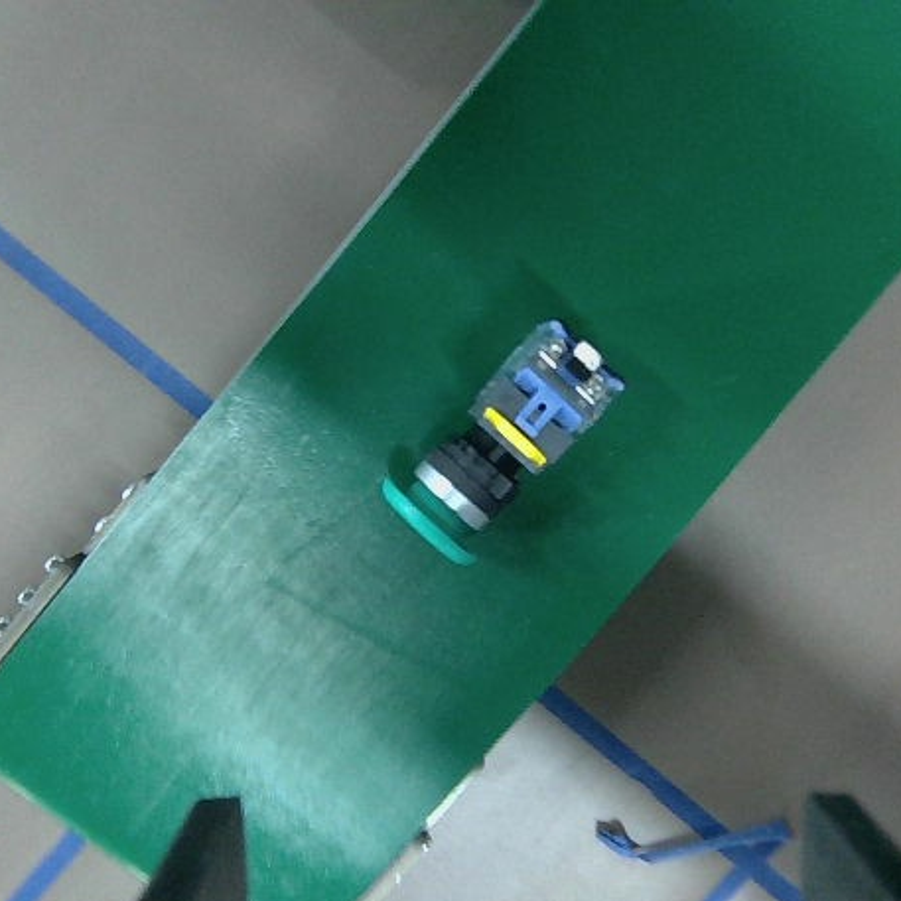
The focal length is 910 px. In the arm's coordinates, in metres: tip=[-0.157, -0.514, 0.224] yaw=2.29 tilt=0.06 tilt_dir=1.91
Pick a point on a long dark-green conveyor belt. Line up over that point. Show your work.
Long dark-green conveyor belt: at (694, 182)
Where the gripper would land: (469, 588)
Error right in the picture: about 0.075 m
Error up in the picture: about 0.135 m
Picture right, in the arm's axes = (cos(yaw), sin(yaw)) = (cos(2.29), sin(2.29)) = (-0.659, 0.752)
Picture up, in the arm's axes = (-sin(yaw), cos(yaw)) = (-0.752, -0.659)
Move = error right * picture right + error up * picture up = 0.075 * (-0.659, 0.752) + 0.135 * (-0.752, -0.659) = (-0.151, -0.033) m
New position = tip + move = (-0.157, -0.514) + (-0.151, -0.033) = (-0.308, -0.547) m
Length of the move = sqrt((-0.151)^2 + (-0.033)^2) = 0.155 m
Lined up before moving (within 0.02 m)? 0.155 >= 0.02, so no
